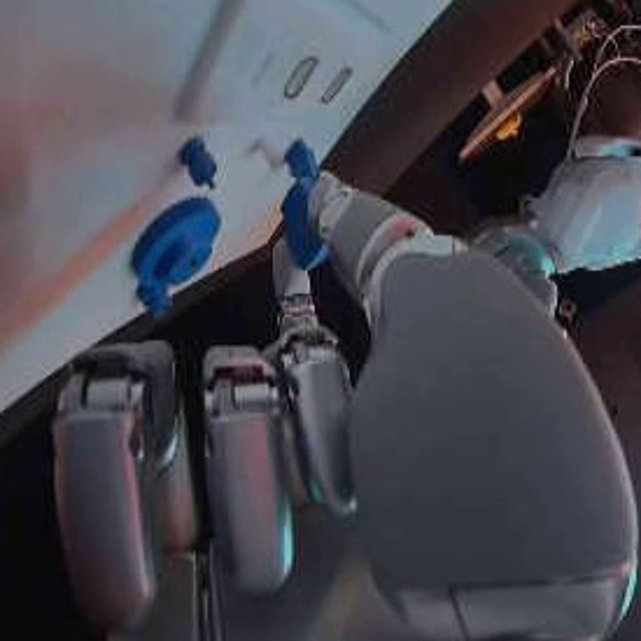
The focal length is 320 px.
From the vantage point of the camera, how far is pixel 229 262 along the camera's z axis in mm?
323

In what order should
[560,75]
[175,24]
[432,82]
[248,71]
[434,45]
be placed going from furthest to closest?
[560,75], [432,82], [434,45], [248,71], [175,24]

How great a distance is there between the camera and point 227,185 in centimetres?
19.7

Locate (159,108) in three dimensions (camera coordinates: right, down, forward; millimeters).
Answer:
(-67, -67, 108)

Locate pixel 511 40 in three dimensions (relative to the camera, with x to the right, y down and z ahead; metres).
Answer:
(0.255, -0.319, 0.316)

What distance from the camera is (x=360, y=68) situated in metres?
0.18

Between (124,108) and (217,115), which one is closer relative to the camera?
(124,108)

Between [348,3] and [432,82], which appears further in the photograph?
[432,82]

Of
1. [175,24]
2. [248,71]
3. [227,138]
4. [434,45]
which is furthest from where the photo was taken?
[434,45]

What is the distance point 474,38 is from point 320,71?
22.0cm

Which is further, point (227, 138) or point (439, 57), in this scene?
point (439, 57)

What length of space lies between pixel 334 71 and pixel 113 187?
128 millimetres

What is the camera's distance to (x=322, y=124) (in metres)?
0.22

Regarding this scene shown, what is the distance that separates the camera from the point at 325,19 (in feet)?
0.40

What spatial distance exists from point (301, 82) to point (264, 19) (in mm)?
52

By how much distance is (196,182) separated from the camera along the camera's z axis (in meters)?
0.14

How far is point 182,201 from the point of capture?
172mm

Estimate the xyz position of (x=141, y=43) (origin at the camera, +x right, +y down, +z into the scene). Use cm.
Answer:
(-6.1, -7.0, 7.8)

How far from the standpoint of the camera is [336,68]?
0.16 metres

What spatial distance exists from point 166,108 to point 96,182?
38 millimetres

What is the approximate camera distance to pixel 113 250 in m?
0.15

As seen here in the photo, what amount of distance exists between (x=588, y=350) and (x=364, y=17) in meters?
2.62

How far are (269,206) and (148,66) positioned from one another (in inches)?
7.56
